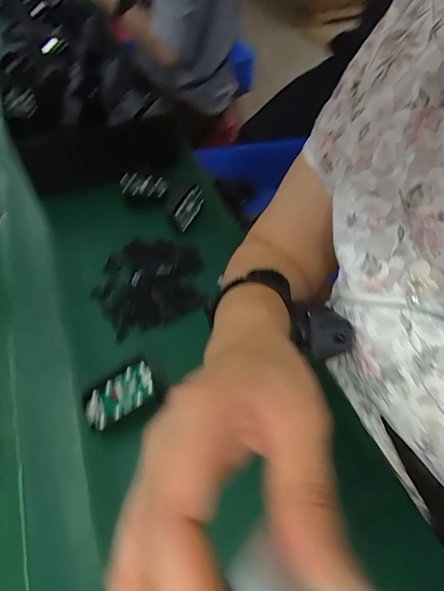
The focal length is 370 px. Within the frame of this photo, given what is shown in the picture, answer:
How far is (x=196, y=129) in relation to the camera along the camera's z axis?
98.6 centimetres

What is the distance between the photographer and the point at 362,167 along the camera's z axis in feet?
0.749

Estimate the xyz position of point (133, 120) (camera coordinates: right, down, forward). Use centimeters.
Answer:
(-12.7, -25.3, 53.8)

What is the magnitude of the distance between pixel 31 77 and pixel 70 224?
0.327 metres

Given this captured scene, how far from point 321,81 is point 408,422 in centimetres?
93.5

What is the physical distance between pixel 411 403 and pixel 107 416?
24.3 cm

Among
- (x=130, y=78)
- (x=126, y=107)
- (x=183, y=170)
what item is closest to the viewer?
(x=126, y=107)

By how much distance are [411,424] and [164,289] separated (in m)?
0.297

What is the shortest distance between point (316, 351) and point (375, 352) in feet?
0.118

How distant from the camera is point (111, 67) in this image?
57.0 cm

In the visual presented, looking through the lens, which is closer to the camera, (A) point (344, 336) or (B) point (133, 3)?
(A) point (344, 336)

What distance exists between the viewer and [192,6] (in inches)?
29.18

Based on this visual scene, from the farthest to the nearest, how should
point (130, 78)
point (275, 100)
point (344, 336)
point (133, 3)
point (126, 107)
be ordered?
point (275, 100)
point (133, 3)
point (130, 78)
point (126, 107)
point (344, 336)

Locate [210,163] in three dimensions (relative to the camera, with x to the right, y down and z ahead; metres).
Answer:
(-0.027, -0.311, 0.876)

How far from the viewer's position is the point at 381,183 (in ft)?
0.735

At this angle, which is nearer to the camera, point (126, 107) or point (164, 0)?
point (126, 107)

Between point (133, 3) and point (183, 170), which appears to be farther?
point (133, 3)

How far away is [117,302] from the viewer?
42.6cm

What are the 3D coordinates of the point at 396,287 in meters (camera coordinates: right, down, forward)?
(0.107, -0.005, 0.230)

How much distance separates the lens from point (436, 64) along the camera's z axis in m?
0.184

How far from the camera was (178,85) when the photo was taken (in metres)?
0.883

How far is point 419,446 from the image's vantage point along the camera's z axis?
0.734ft

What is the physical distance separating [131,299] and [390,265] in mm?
286
